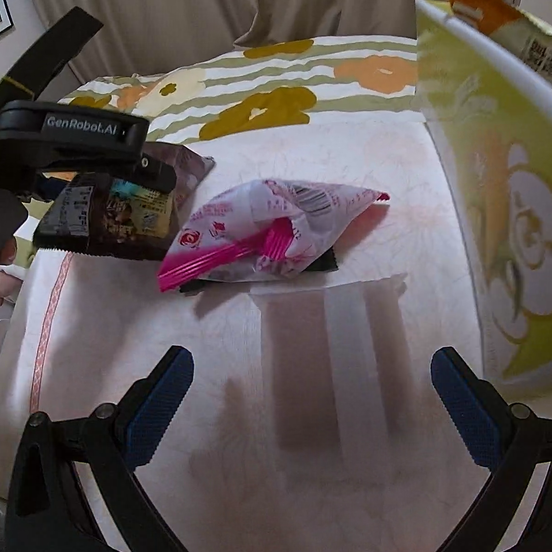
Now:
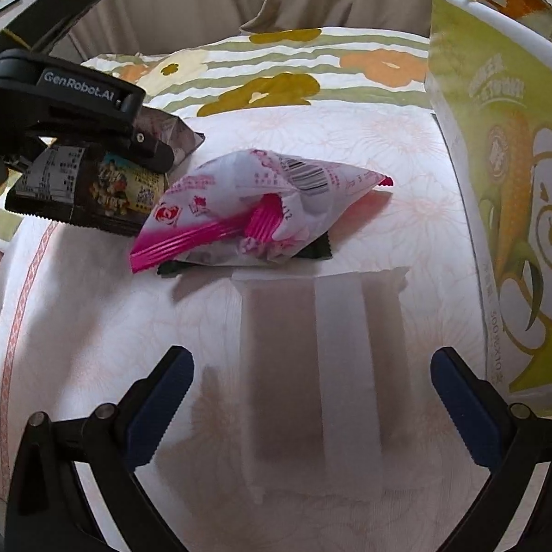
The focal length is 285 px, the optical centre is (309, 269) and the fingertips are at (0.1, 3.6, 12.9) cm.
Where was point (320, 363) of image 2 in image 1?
[332, 363]
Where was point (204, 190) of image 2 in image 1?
[222, 217]
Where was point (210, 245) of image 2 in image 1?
[229, 265]
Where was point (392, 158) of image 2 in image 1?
[388, 171]
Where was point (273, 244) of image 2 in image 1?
[285, 261]
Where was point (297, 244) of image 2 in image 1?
[306, 259]
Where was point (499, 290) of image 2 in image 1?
[489, 288]
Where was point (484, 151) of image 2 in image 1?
[469, 162]
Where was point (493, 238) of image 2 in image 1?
[481, 241]
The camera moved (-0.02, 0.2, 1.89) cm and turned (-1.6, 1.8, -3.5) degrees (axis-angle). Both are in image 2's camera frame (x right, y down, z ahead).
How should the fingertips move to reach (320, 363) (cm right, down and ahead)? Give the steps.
Same point in image 1: (332, 363)
Lens distortion: small
With the camera's turn undone = (332, 363) rotated by (1.6, -1.8, 3.5) degrees = (317, 355)
Disparity in y = 355 - 363 = -8 px, too small to triangulate
Estimated depth ≈ 11.9 cm
Right of the camera ≈ 0.5 cm
Down from the camera ≈ 4.1 cm
Offset = (right, down, depth) - fingertips = (0.5, 4.1, 11.9) - (0.1, 3.6, 12.9) = (0.4, 0.5, -1.0) cm
Between the fingers? yes
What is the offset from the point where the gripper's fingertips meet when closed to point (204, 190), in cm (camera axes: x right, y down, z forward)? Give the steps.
Same point in image 1: (222, 217)
Lens distortion: too large to triangulate
Estimated depth ≈ 11.1 cm
Right of the camera ≈ -4.5 cm
Down from the camera ≈ -3.3 cm
Offset = (right, down, depth) - fingertips = (-4.5, -3.3, 11.1) - (0.1, 3.6, 12.9) = (-4.6, -6.9, -1.8) cm
Between the fingers? no
